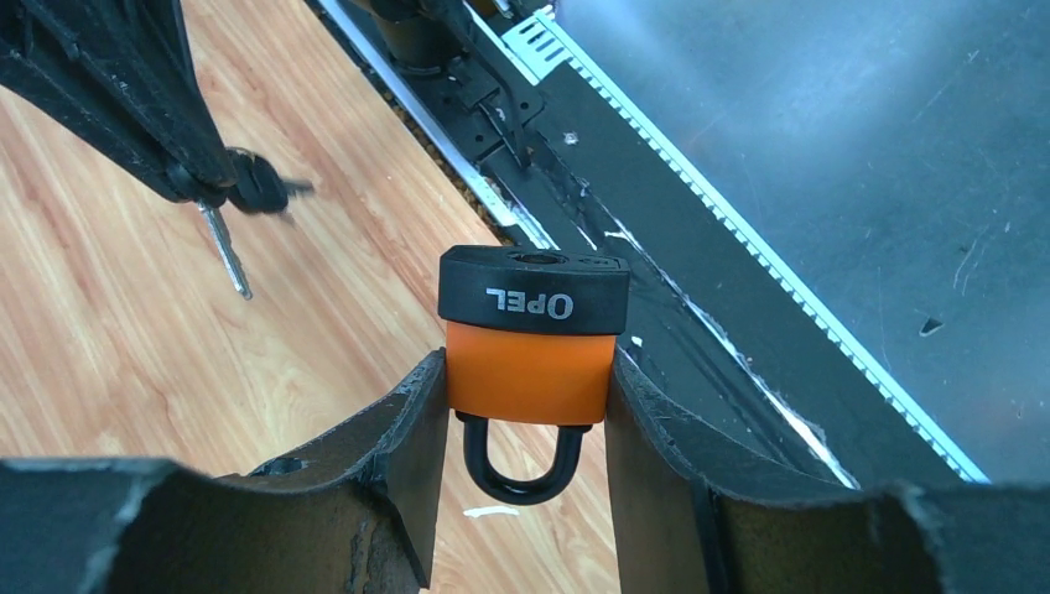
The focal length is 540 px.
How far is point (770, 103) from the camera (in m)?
0.376
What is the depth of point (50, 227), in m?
0.401
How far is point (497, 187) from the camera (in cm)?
38.5
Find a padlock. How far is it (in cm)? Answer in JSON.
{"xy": [530, 302], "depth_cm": 12.3}
